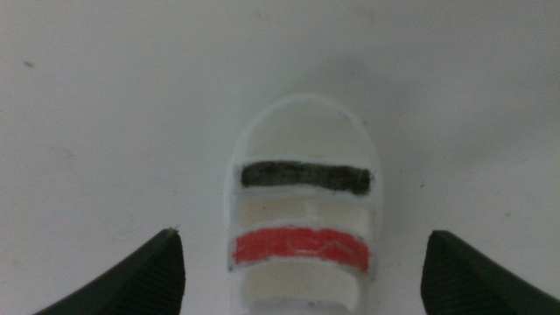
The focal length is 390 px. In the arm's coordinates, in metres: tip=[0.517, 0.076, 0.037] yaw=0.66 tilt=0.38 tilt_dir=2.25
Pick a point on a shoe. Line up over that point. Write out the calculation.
Shoe: at (302, 210)
Where the gripper would land: (298, 264)
Offset right in the picture ≈ 0.001 m
Offset up in the picture ≈ 0.016 m
Picture right, in the arm's axes = (cos(yaw), sin(yaw)) = (cos(0.66), sin(0.66)) = (0.790, 0.613)
Picture up, in the arm's axes = (-sin(yaw), cos(yaw)) = (-0.613, 0.790)
Move = offset right × picture right + offset up × picture up = 0.001 × (0.790, 0.613) + 0.016 × (-0.613, 0.790) = (-0.009, 0.013) m
New position = tip + move = (0.517, 0.076) + (-0.009, 0.013) = (0.508, 0.089) m
Distance to move = √((-0.009)² + 0.013²) = 0.016 m
Lined up already (within 0.02 m)? 0.016 < 0.02, so yes
